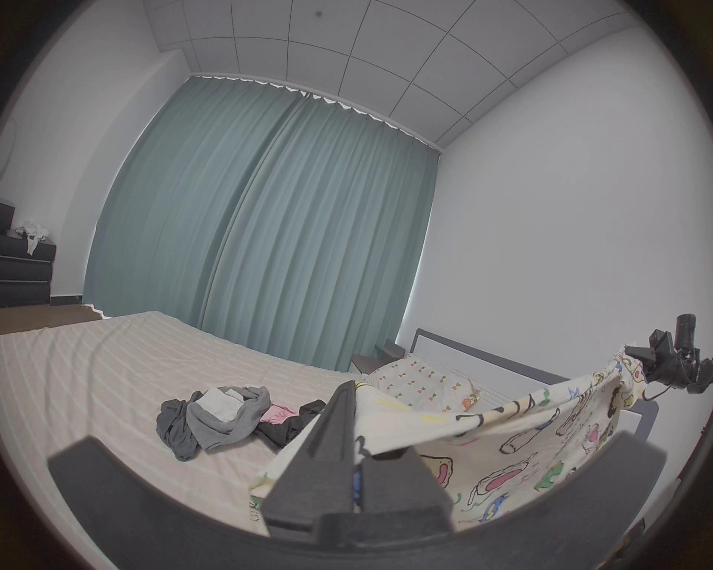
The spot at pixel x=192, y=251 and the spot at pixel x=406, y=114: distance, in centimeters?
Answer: 243.0cm.
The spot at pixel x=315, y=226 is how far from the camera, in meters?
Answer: 1.533m.
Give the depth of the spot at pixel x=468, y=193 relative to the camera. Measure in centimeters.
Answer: 132.2cm.
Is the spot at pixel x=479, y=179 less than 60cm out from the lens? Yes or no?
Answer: No.
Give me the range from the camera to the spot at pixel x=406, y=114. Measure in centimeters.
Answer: 158.6cm.
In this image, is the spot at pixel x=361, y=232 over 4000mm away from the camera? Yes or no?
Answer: No.
